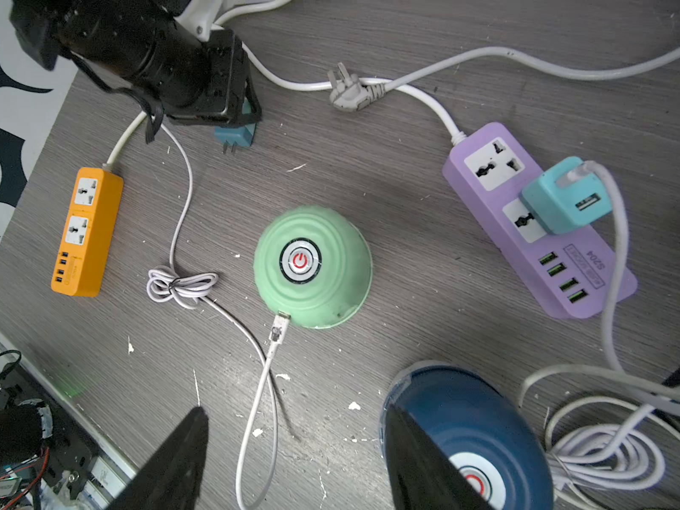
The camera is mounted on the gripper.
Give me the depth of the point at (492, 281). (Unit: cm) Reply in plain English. About 27.5 cm from the camera.
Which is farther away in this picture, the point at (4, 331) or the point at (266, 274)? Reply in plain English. That's the point at (4, 331).
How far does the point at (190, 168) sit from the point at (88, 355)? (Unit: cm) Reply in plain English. Roughly 26.9 cm.
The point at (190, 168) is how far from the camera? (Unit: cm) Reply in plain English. Around 34.7 cm.
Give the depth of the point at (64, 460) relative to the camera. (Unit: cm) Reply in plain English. The depth is 30.3 cm.
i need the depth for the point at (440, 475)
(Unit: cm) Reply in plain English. That's 6.7 cm.
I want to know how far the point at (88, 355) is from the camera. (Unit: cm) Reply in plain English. Depth: 33.4 cm.
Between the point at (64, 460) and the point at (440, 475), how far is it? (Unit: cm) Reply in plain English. roughly 47.0 cm
